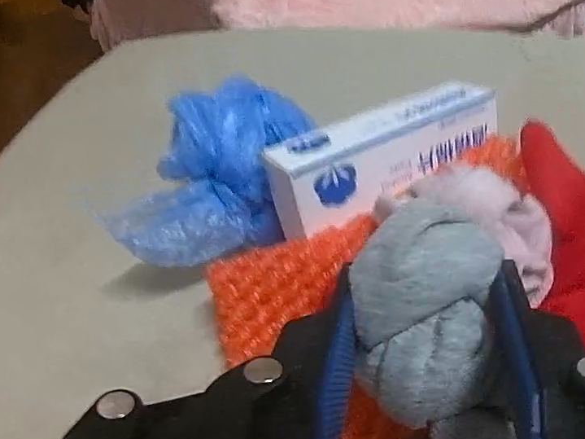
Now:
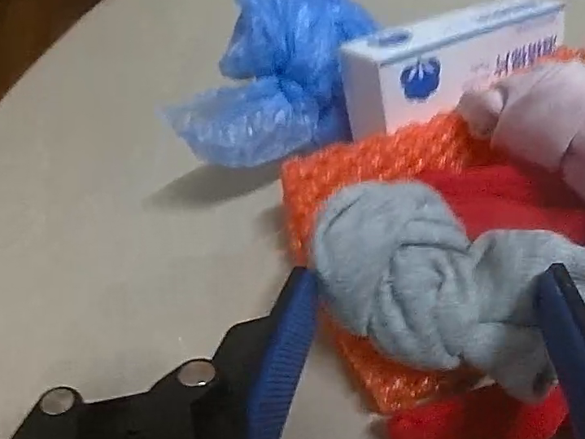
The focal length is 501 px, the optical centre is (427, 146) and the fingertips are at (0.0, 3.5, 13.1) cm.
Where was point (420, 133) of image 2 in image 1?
[333, 239]
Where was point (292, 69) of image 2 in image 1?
[222, 174]
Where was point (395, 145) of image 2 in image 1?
[309, 251]
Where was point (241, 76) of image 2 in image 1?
[178, 178]
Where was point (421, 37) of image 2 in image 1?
[339, 142]
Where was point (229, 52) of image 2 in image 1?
[165, 157]
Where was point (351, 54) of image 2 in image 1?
[270, 162]
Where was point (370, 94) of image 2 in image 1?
[288, 201]
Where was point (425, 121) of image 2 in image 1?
[341, 226]
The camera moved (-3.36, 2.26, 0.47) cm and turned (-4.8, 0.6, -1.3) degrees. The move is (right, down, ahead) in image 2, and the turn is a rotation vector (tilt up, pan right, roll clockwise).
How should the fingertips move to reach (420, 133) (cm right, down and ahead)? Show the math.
In image 1: (333, 239)
Lens distortion: small
Without the rotation = (333, 239) rotated by (4.8, -0.6, 1.3) degrees = (327, 194)
Shift in x = 327 - 420 = -93 px
Pixels from centre = 327 - 427 = -100 px
Depth = (focal length * move right - pixels from centre * move ahead) / shift = (501 * (-3.36) - (-100) * 0.47) / (-93) = (-1683.36 - (-47)) / (-93) = -1636.36 / (-93) = 17.6 cm
Right of the camera = (x - centre x) * depth / focal length = (420 - 427) * 17.6 / 501 = -0.2 cm
Down from the camera = (y - centre y) * depth / focal length = (133 - 146) * 17.6 / 501 = -0.5 cm
Offset = (right, down, depth) - fingertips = (-0.2, -0.5, 17.6) - (0.0, 3.5, 13.1) = (-0.2, -4.0, 4.5) cm
Between the fingers? no
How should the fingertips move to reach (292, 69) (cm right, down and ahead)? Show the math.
In image 1: (222, 174)
Lens distortion: too large to triangulate
Estimated depth: about 18.6 cm
Right of the camera: about -5.2 cm
Down from the camera: about -3.0 cm
Offset = (right, down, depth) - fingertips = (-5.2, -3.0, 18.6) - (0.0, 3.5, 13.1) = (-5.2, -6.5, 5.5) cm
Between the fingers? no
